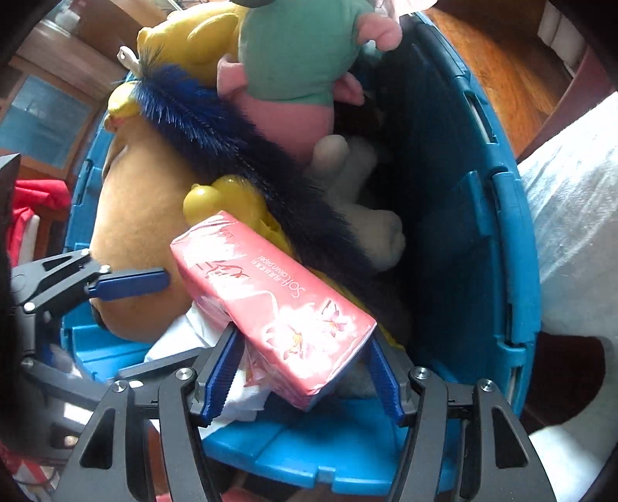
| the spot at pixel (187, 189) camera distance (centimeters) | 16.4 |
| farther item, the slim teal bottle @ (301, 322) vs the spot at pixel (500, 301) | Not in this picture |
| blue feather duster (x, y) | (239, 155) |
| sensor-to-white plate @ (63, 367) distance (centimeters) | Not found |
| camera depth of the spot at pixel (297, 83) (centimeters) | 12.4 |
